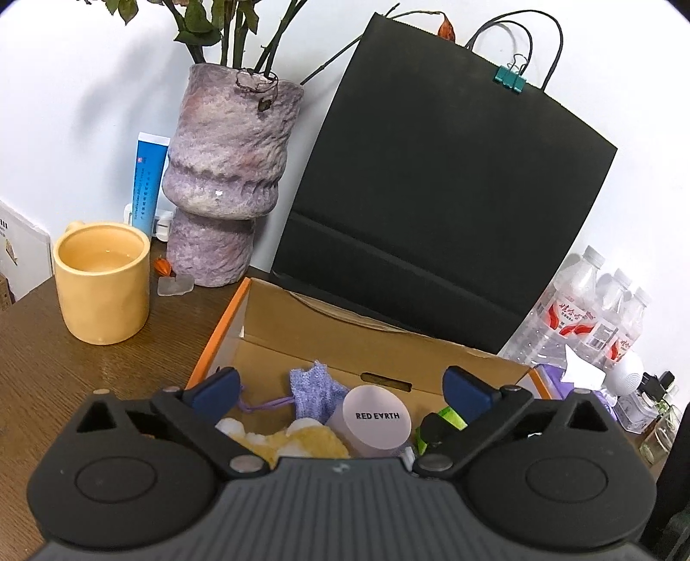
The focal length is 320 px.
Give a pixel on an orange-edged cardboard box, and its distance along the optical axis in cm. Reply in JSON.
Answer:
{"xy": [220, 327], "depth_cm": 20.9}

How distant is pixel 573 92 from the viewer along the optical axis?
26.8 cm

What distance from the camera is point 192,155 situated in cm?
26.1

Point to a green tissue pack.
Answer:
[448, 416]

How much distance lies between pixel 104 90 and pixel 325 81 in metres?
0.392

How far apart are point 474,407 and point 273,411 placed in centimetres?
18.8

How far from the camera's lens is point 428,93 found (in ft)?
0.726

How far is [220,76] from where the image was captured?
224 mm

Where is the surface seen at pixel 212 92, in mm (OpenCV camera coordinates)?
(-116, -178, 233)

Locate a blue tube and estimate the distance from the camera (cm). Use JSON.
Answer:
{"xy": [146, 181], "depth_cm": 31.7}

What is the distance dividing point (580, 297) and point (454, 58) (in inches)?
13.15

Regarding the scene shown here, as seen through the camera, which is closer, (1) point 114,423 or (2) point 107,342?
(1) point 114,423

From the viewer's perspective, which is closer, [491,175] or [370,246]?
[491,175]

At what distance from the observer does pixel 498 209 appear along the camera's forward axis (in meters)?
0.252

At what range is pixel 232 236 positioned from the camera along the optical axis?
13.35 inches

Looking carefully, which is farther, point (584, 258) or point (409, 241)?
point (584, 258)

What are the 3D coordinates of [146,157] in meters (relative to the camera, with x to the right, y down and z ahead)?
(-0.229, -0.157, 0.304)

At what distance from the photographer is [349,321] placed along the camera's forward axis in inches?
11.40

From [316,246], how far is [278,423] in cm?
16.1

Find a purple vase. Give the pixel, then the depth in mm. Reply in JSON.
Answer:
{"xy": [224, 181], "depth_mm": 282}

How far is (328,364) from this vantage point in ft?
1.043

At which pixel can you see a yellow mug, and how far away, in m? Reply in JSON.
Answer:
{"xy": [103, 281], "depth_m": 0.201}

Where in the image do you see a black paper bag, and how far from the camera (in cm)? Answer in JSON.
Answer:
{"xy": [431, 194], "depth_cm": 25.8}
